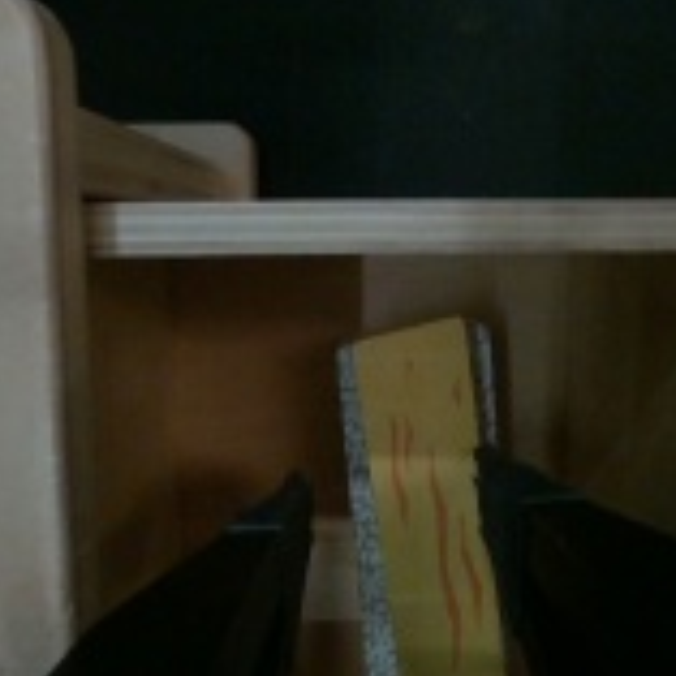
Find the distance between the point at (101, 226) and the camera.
~92 millimetres
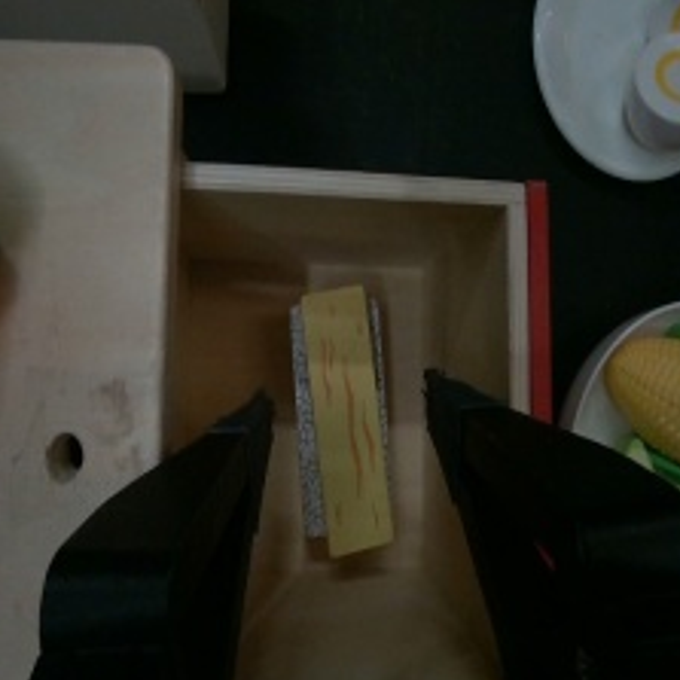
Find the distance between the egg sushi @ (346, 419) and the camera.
~178 millimetres
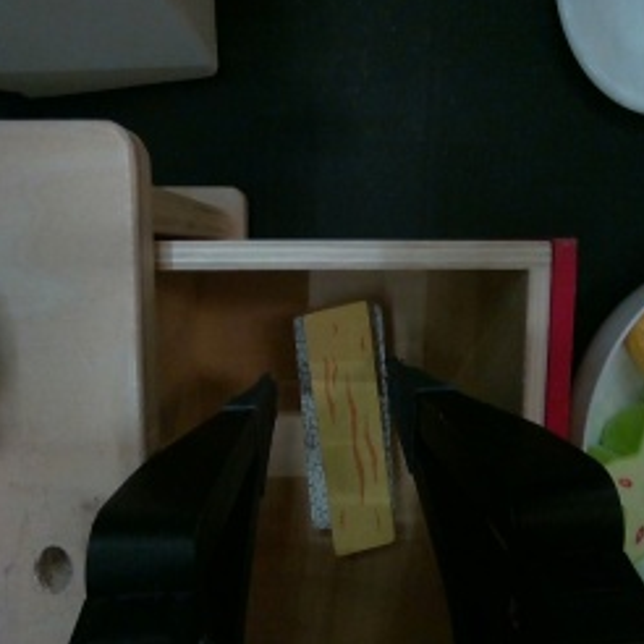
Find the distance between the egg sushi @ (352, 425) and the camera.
~154 millimetres
